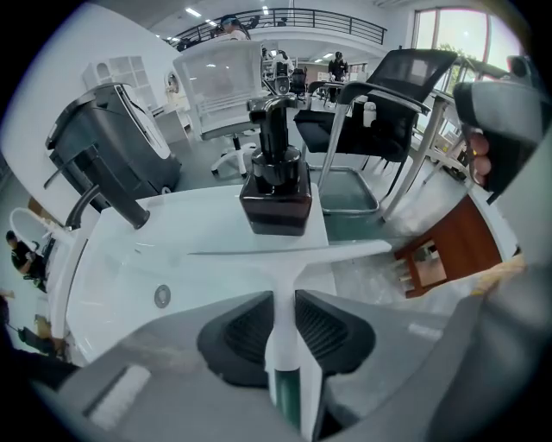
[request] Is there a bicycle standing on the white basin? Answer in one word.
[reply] No
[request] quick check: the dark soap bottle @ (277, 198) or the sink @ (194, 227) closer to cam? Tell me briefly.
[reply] The dark soap bottle is nearer.
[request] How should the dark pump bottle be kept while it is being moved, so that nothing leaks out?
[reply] Upright, with the pump on top
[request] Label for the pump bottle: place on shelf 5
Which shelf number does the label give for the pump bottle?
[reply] Shelf 5
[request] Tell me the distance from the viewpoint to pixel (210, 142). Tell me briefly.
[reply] It's roughly 149.1 cm from the lens.
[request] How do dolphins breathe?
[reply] Dolphins breathe air at the surface through a blowhole on top of their head.
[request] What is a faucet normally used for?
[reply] It is used to turn a flow of water on and off.
